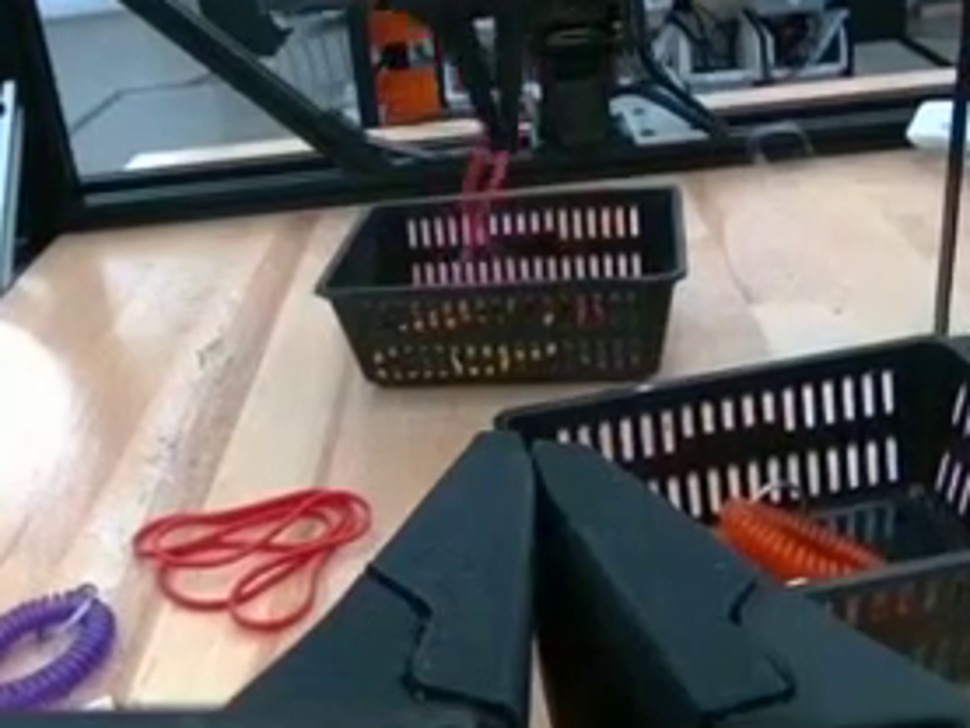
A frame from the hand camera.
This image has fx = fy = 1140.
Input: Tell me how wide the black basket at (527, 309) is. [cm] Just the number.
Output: 14.6
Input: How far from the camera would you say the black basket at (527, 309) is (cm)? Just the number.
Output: 47.8
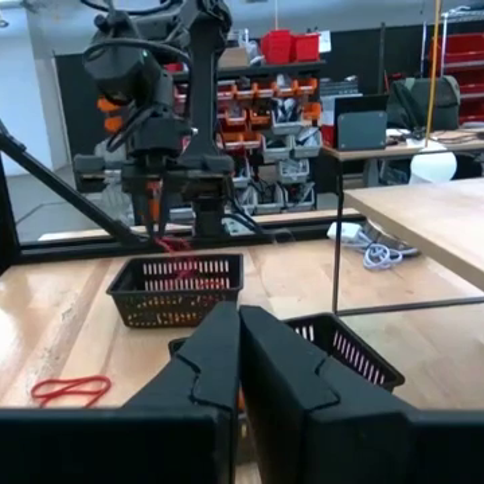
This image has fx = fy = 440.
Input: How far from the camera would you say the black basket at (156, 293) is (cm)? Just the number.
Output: 49.4
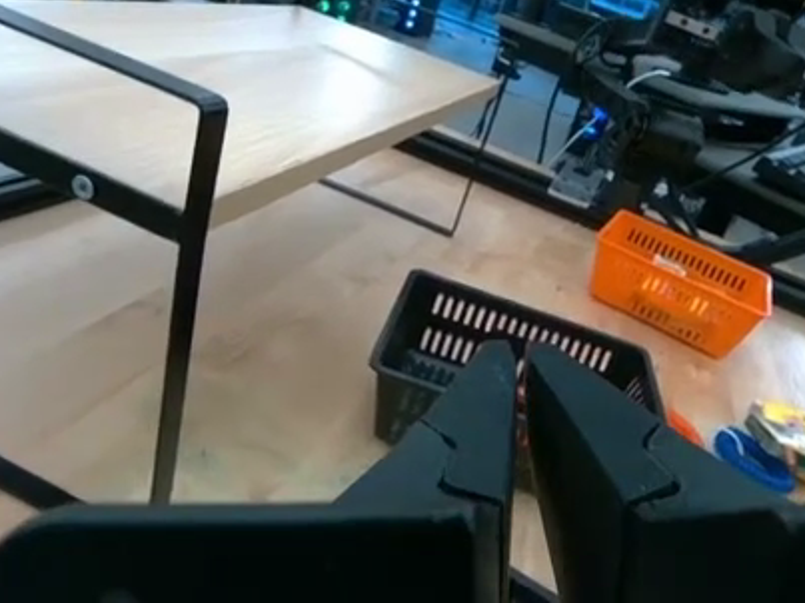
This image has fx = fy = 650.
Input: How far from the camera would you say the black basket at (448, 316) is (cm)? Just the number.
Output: 40.4
